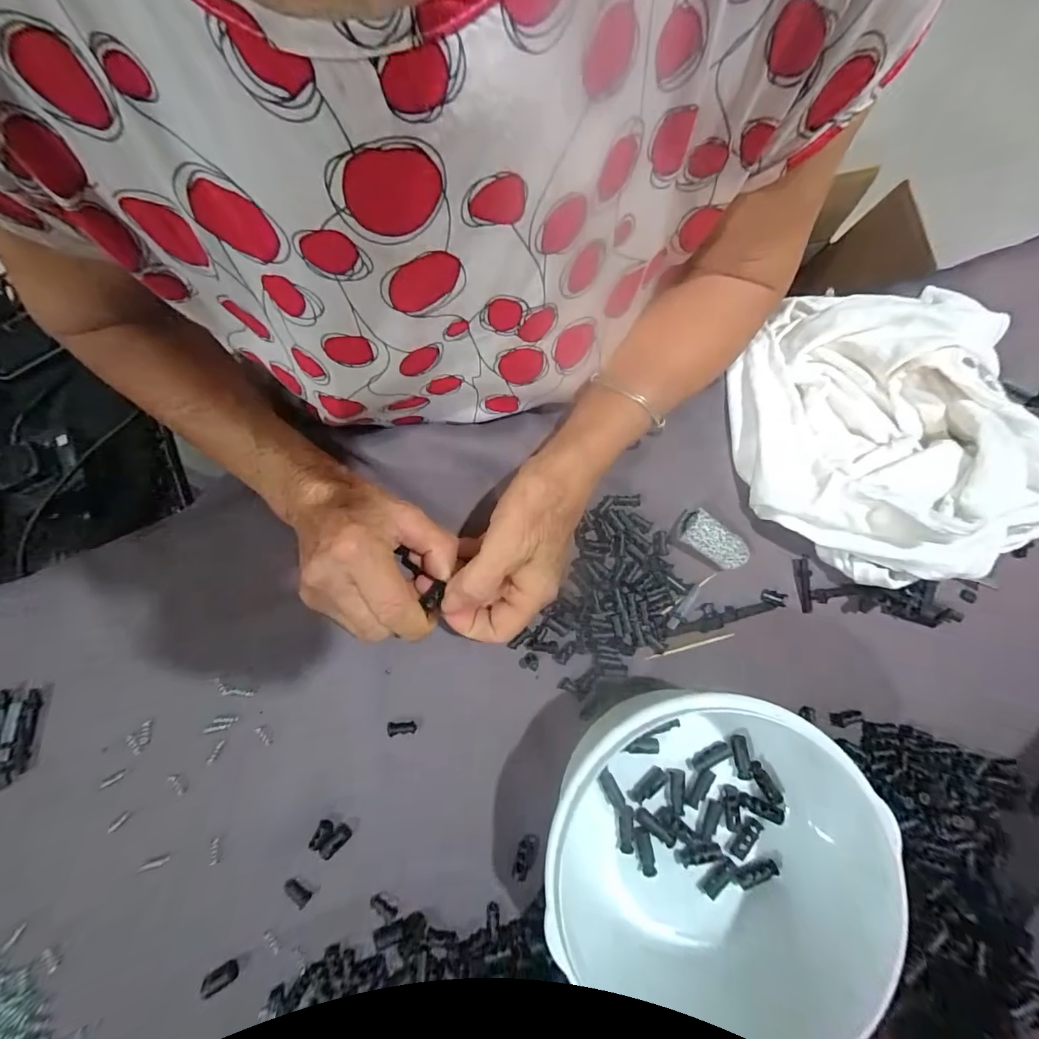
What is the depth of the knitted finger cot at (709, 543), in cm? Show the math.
Endpoints: (681, 518), (746, 563)
True size ~ 5.2 cm
Apparent size = sqrt((746 - 681)**2 + (563 - 518)**2) = 79 px
Focal length ~ 450 px
Depth = focal length * true size / apparent size = 450 * 5.2 / 79 = 29.6 cm
